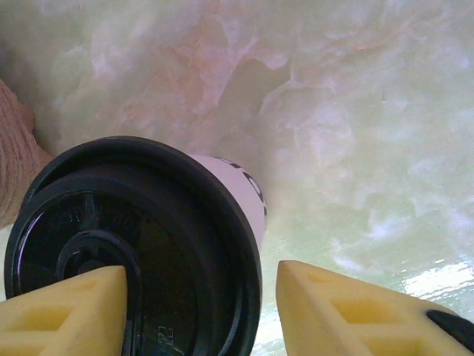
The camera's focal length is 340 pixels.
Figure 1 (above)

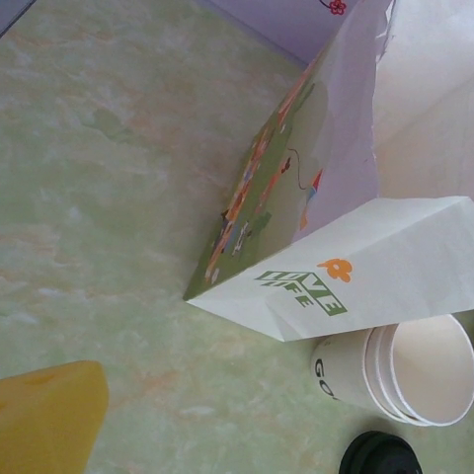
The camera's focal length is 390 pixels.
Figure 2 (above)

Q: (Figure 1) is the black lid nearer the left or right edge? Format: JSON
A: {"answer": "left"}
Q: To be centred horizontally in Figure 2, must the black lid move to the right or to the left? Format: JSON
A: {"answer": "left"}
